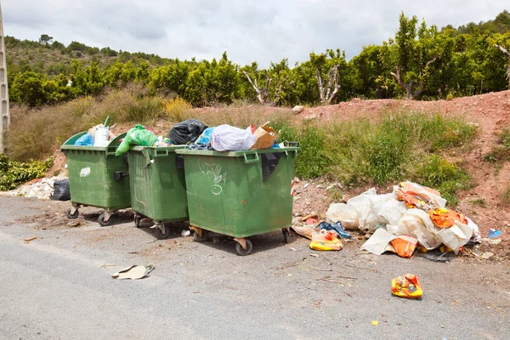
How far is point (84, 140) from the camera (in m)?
8.008
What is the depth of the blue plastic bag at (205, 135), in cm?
609.0
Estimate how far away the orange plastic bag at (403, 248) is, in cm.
546.9
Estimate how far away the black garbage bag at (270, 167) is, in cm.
569.5
